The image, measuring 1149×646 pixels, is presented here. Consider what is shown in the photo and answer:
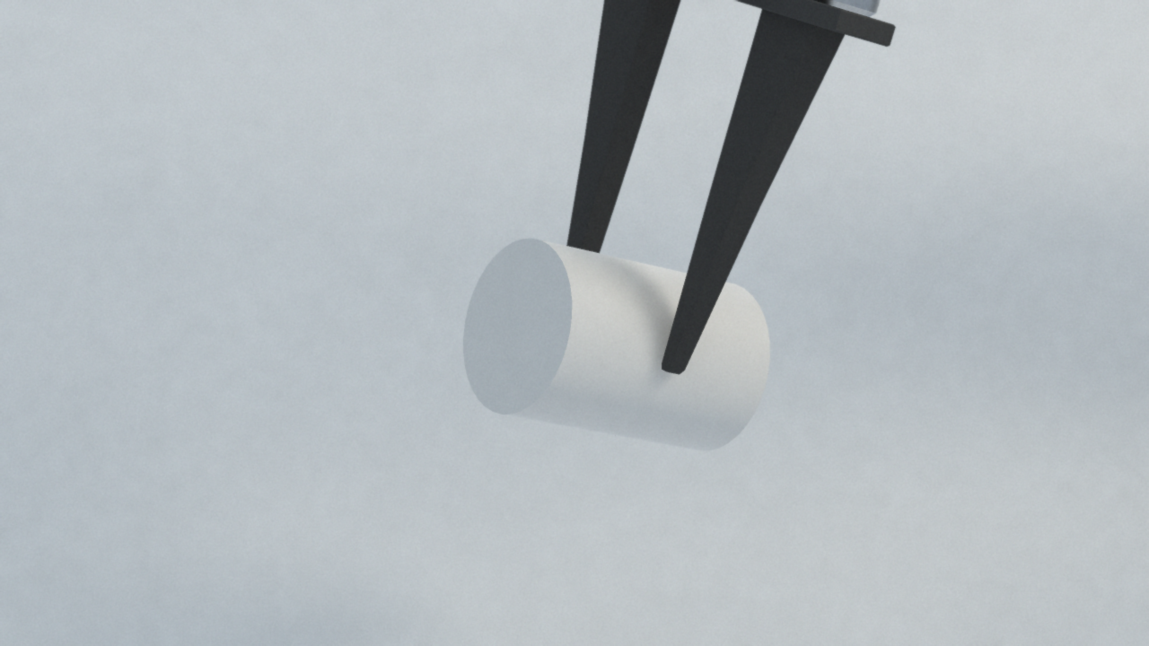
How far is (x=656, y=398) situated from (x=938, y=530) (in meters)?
0.15

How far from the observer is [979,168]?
1166mm

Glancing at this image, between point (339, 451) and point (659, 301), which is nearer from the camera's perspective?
point (659, 301)

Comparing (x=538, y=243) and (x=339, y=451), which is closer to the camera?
(x=538, y=243)

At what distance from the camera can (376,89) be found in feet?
3.98

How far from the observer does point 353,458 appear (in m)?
1.03

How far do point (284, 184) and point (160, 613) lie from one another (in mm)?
229

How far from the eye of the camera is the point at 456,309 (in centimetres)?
109.9

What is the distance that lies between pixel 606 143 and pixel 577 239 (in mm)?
28

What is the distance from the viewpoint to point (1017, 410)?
105.3 cm

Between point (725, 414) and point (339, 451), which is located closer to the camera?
point (725, 414)

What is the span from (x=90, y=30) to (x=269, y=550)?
1.042ft

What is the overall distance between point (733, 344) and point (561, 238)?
0.24 meters

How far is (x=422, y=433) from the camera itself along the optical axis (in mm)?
1045

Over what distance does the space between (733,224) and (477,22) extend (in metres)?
0.40

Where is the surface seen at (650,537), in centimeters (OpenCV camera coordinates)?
(2.3, 6.5, 100.3)

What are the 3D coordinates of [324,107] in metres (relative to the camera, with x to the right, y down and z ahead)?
(-0.090, -0.078, 1.202)

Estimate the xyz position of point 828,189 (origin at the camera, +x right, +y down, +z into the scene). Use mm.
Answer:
(88, -46, 1156)

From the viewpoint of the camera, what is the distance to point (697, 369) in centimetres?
89.2

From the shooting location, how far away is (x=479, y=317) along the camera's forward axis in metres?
0.90

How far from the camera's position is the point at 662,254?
3.690 ft
